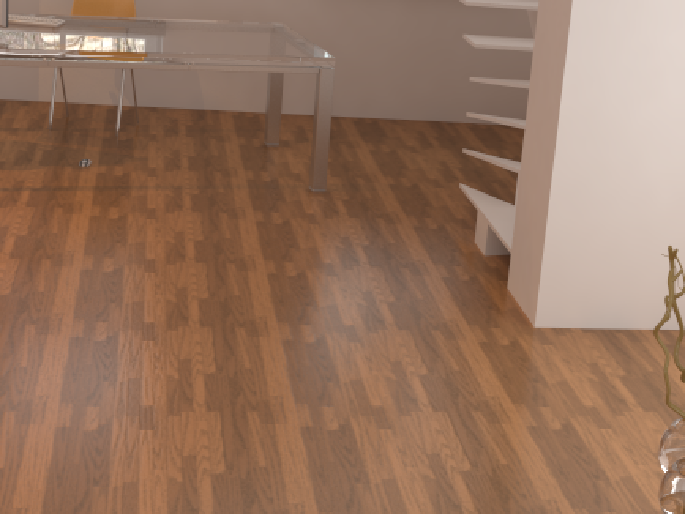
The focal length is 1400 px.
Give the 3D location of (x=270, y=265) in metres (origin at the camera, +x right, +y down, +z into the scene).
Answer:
(-0.32, 0.04, 6.46)

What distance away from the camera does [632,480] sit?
4601 mm

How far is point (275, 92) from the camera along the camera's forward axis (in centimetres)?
851

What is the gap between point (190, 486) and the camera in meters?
4.40

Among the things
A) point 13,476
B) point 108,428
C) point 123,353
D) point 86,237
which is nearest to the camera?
point 13,476

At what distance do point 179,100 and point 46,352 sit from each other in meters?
4.32

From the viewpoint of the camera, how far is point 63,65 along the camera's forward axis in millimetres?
7110

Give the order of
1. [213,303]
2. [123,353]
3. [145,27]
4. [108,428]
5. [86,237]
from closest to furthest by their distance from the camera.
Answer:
[108,428]
[123,353]
[213,303]
[86,237]
[145,27]

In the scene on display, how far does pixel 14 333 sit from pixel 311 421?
1315 mm

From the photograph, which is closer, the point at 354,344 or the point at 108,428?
the point at 108,428

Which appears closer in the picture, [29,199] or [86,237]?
[86,237]

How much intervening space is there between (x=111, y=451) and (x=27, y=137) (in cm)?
415

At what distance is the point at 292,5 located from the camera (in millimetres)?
9307

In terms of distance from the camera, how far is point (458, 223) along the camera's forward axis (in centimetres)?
733

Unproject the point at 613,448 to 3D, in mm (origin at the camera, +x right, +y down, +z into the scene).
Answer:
(940, 668, 4825)

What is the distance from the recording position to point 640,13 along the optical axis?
18.2ft

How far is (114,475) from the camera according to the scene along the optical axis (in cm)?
444

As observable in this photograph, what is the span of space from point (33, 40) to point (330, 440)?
3.39 m

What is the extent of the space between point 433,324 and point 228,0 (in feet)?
13.3

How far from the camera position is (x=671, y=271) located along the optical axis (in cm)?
338

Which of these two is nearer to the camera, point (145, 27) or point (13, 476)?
point (13, 476)

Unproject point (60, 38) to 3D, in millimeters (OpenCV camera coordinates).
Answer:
(-1443, -1130, 7365)

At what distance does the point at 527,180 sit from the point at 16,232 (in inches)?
94.3
